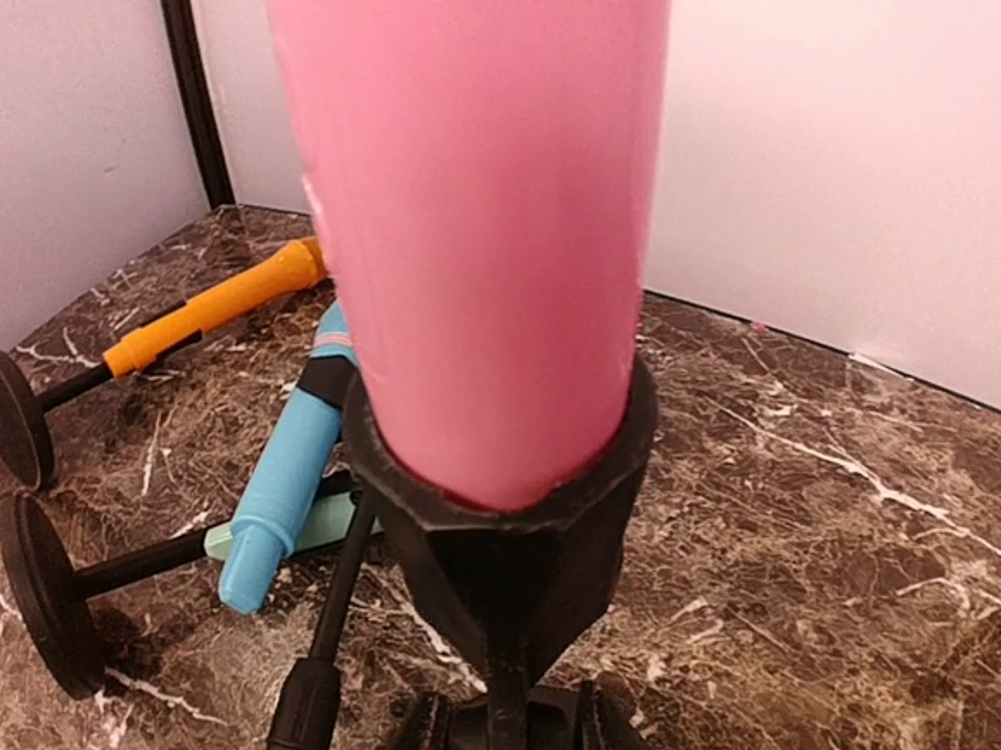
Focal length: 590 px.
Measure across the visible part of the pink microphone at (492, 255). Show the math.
True span ≈ 3.3 cm
Edges: (325, 255), (643, 255)
Span in the image = 643 - 325 = 318 px
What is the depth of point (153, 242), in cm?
68.9
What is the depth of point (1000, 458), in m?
0.359
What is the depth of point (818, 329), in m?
0.486
